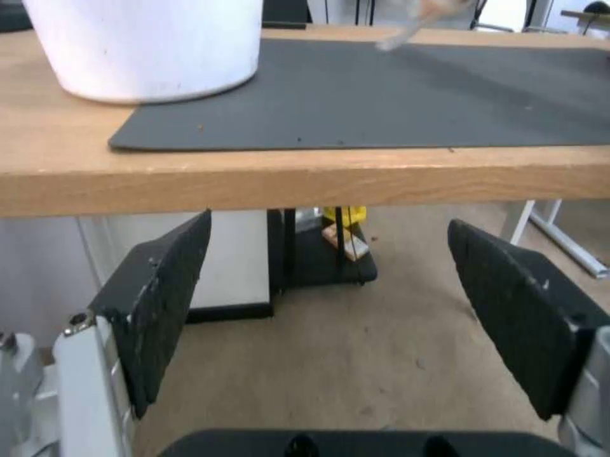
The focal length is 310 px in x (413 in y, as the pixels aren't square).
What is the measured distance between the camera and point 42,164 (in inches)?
7.76

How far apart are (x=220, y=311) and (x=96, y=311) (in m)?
1.114

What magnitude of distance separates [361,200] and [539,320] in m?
0.153

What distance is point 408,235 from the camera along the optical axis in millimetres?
1603

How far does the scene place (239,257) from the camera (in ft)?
3.549

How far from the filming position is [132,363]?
0.077 m

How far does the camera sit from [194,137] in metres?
0.224

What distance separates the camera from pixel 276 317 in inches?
46.48

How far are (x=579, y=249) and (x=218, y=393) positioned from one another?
1.698 m

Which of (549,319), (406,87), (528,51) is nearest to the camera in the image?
(549,319)

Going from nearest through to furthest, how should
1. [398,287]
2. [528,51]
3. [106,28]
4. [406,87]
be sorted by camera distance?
[106,28]
[406,87]
[528,51]
[398,287]

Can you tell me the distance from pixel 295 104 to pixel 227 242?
2.698 ft

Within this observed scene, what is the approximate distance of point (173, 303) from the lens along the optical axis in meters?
0.098

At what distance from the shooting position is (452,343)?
1.131 metres

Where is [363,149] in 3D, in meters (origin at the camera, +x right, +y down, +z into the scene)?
(0.043, -0.045, 0.230)

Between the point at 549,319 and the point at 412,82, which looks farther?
the point at 412,82

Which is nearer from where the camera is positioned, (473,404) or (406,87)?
(406,87)

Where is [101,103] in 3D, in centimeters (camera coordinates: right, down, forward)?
(-18.1, -8.4, 27.3)

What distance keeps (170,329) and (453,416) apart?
1.072m

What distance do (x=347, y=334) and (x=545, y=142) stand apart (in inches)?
37.23

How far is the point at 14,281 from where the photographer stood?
0.927 meters

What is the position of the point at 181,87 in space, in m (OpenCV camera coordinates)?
(-0.105, -0.091, 0.262)

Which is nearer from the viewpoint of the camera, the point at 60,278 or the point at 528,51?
the point at 528,51
